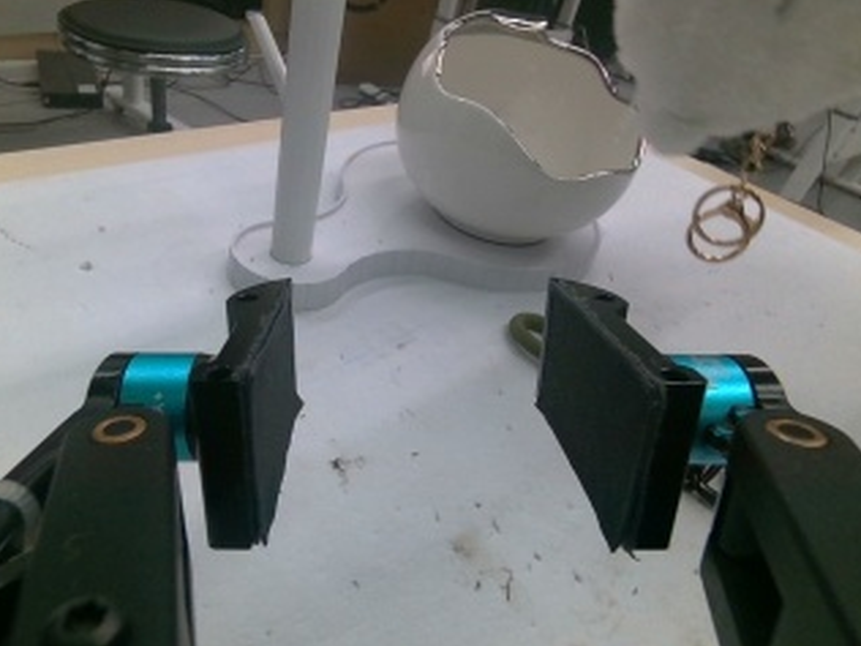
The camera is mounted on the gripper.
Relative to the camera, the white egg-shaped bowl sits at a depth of 11 inches.
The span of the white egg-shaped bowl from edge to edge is 5 inches.
